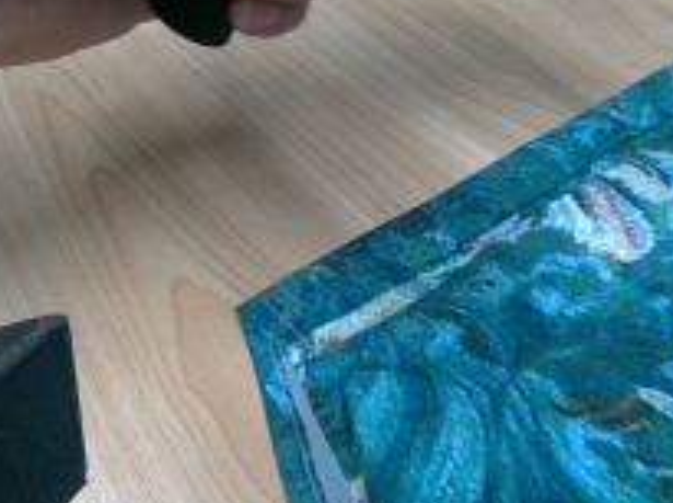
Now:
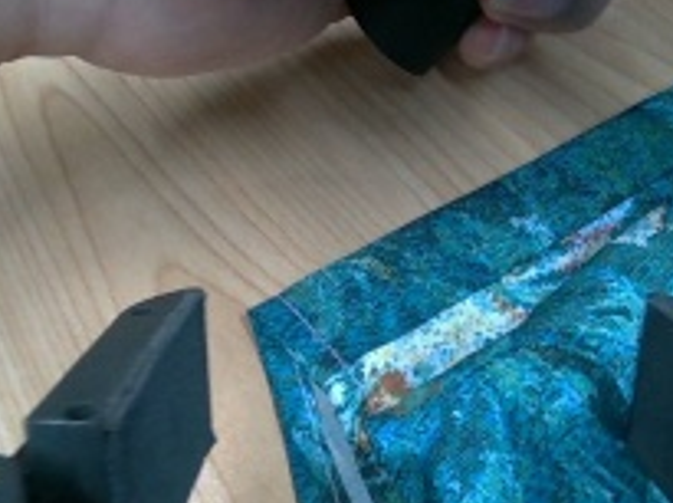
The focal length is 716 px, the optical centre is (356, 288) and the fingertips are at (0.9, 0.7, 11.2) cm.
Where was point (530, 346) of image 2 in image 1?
[419, 309]
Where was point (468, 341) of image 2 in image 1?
[387, 315]
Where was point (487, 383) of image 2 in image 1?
[387, 333]
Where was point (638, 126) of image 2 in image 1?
[522, 161]
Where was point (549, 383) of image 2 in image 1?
[429, 329]
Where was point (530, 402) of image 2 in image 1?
[415, 343]
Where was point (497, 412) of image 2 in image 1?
[392, 350]
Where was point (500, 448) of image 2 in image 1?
[390, 369]
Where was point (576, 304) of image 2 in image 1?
[457, 281]
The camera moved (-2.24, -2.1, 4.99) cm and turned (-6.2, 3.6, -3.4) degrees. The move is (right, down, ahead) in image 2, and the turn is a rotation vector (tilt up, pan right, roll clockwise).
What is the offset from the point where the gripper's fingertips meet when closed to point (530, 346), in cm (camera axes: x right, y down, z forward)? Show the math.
Same point in image 1: (419, 309)
Lens distortion: small
Without the rotation = (419, 309) rotated by (6.2, -3.6, 3.4) degrees = (375, 234)
Parallax in x = 375 - 530 = -155 px
Pixels from centre = 375 - 356 = 19 px
Depth = (focal length * move right - pixels from centre * move ahead) / parallax = (716 * (-2.24) - 19 * 4.99) / (-155) = (-1603.84 - 94.81) / (-155) = -1698.65 / (-155) = 11.0 cm
Right of the camera = (x - centre x) * depth / focal length = (530 - 356) * 11.0 / 716 = 2.7 cm
Down from the camera = (y - centre y) * depth / focal length = (346 - 288) * 11.0 / 716 = 0.9 cm
Offset = (right, down, depth) - fingertips = (2.7, 0.9, 11.0) - (0.9, 0.7, 11.2) = (1.8, 0.2, -0.2) cm
Between the fingers? yes
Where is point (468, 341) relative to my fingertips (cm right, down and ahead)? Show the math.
Same point in image 1: (387, 315)
Lens distortion: small
Without the rotation = (387, 315) rotated by (6.2, -3.6, 3.4) degrees = (343, 238)
Parallax in x = 343 - 468 = -125 px
Pixels from centre = 343 - 356 = -13 px
Depth = (focal length * move right - pixels from centre * move ahead) / parallax = (716 * (-2.24) - (-13) * 4.99) / (-125) = (-1603.84 - (-64.87)) / (-125) = -1538.97 / (-125) = 12.3 cm
Right of the camera = (x - centre x) * depth / focal length = (468 - 356) * 12.3 / 716 = 1.9 cm
Down from the camera = (y - centre y) * depth / focal length = (341 - 288) * 12.3 / 716 = 0.9 cm
Offset = (right, down, depth) - fingertips = (1.9, 0.9, 12.3) - (0.9, 0.7, 11.2) = (1.0, 0.2, 1.1) cm
Between the fingers? maybe
